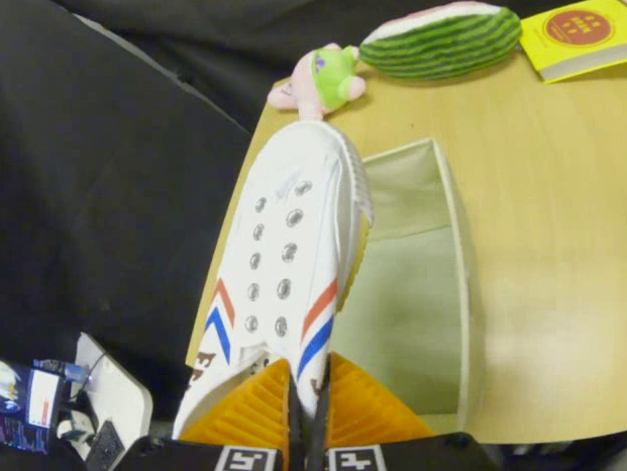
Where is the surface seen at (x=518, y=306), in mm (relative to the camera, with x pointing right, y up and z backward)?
(231, -92, -315)

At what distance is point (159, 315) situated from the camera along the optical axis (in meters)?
0.96

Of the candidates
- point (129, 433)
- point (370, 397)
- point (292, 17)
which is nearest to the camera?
point (370, 397)

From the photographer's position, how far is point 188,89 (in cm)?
89.8

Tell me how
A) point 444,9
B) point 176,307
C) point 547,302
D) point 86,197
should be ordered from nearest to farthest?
1. point 547,302
2. point 444,9
3. point 86,197
4. point 176,307

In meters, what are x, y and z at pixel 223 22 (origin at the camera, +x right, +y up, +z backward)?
(-0.234, 0.642, -0.677)

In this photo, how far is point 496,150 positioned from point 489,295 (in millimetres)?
234

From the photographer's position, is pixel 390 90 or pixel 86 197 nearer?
pixel 390 90

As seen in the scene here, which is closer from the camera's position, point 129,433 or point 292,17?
point 129,433

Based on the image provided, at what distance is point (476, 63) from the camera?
1.389 ft

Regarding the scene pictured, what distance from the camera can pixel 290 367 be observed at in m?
0.13

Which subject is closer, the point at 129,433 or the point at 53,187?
the point at 129,433

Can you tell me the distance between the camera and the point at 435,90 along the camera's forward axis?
514 mm

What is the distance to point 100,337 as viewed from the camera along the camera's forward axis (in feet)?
2.76

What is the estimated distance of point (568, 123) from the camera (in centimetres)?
34.2

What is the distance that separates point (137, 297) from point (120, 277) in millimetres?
93

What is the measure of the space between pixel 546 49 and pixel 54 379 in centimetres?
132.1

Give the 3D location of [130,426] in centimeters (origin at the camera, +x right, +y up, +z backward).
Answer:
(-38.6, -46.5, -51.0)

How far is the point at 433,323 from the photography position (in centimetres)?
36.5

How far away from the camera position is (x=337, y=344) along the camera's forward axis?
16.98 inches

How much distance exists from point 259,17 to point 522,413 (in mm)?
1006

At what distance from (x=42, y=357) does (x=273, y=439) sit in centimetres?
111.2

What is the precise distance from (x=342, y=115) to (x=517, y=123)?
0.35 meters
